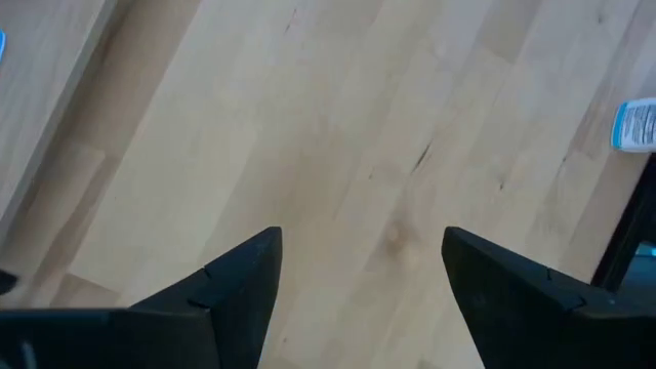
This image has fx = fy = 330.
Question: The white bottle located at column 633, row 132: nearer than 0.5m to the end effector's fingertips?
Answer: Yes.

